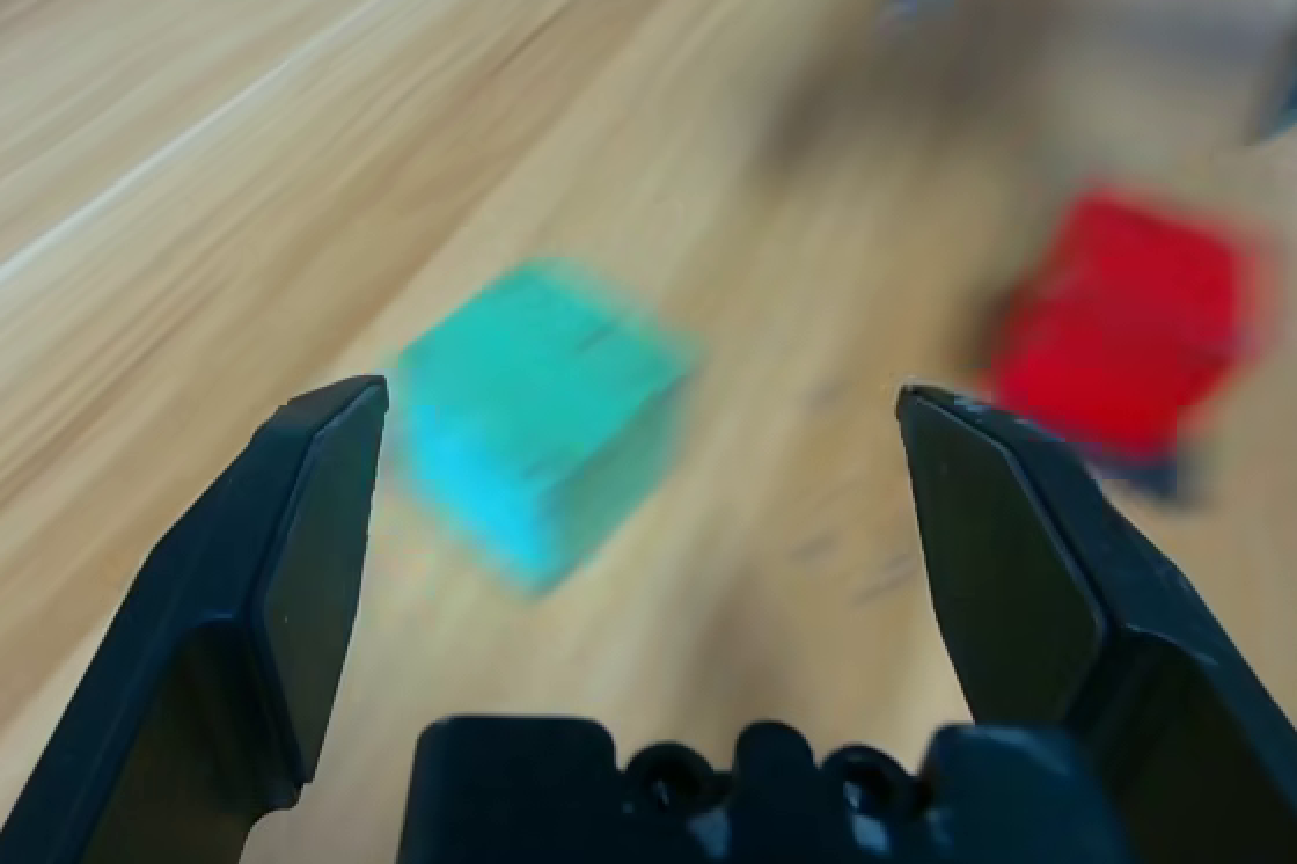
the green block depth value: 0.155 meters
the green block span across: 0.055 meters
